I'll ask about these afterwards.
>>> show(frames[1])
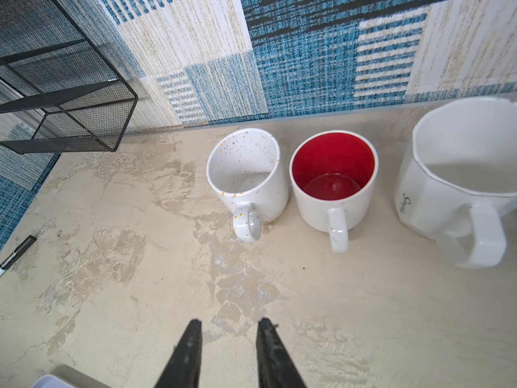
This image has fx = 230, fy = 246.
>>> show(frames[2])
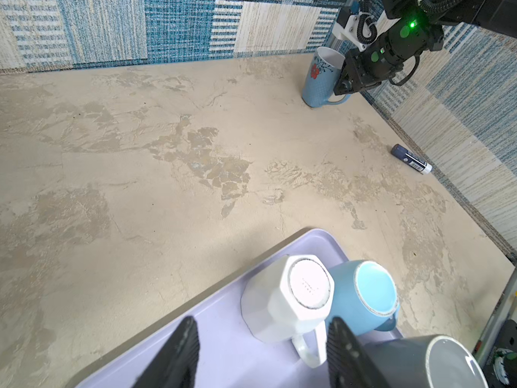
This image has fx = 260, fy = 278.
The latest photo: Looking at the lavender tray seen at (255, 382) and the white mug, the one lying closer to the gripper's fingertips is the white mug.
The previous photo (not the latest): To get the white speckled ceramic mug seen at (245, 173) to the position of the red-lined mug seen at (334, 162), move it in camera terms 4.2 inches to the right, 0.3 inches up and 2.3 inches back.
